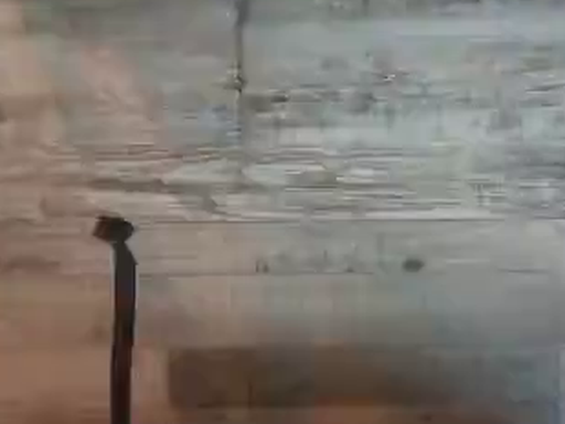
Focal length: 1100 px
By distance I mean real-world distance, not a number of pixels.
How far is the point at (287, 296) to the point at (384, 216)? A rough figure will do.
11cm
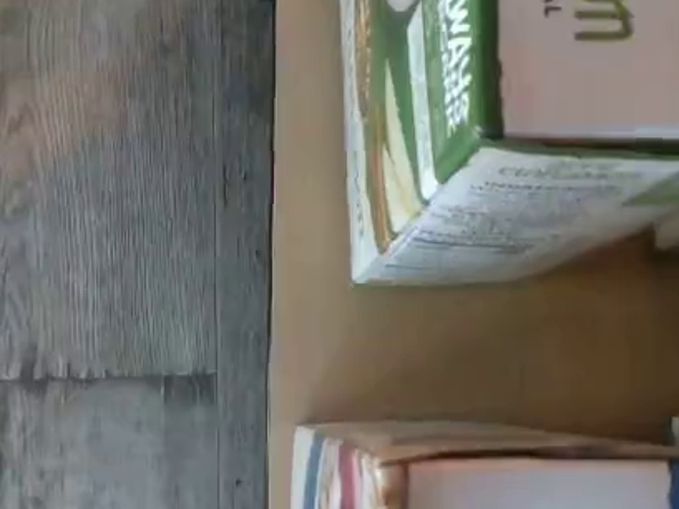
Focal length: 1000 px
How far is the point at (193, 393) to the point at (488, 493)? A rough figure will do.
29cm
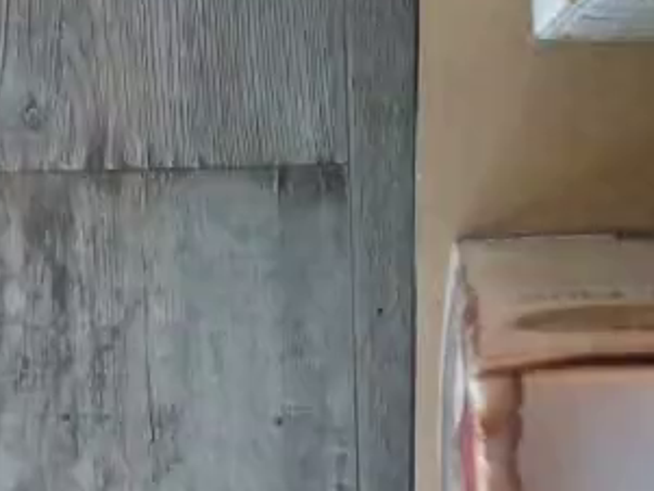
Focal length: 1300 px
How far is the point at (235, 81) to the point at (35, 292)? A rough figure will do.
9cm
